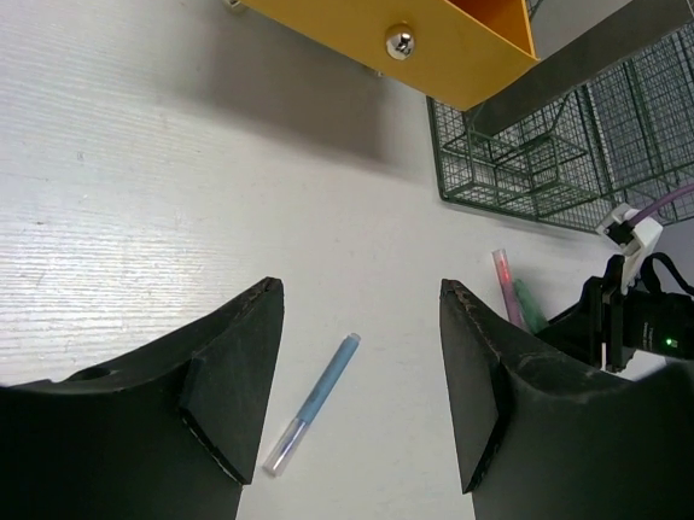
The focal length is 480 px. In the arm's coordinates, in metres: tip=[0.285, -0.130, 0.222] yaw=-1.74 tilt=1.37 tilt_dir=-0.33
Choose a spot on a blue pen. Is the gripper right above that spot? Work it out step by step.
Blue pen: pixel (296, 430)
Spot straight below the gripper: (165, 368)
Offset right in the picture ≈ 0.095 m
Offset up in the picture ≈ -0.034 m
Picture right, in the arm's axes = (cos(yaw), sin(yaw)) = (cos(-1.74), sin(-1.74)) = (-0.168, -0.986)
Picture up, in the arm's axes = (-sin(yaw), cos(yaw)) = (0.986, -0.168)
Move = offset right × picture right + offset up × picture up = 0.095 × (-0.168, -0.986) + (-0.034) × (0.986, -0.168) = (-0.049, -0.088) m
New position = tip + move = (0.285, -0.130) + (-0.049, -0.088) = (0.236, -0.218) m
Distance to move = √((-0.049)² + (-0.088)²) = 0.101 m
Lined up (within 0.02 m)? 0.101 ≥ 0.02, so no
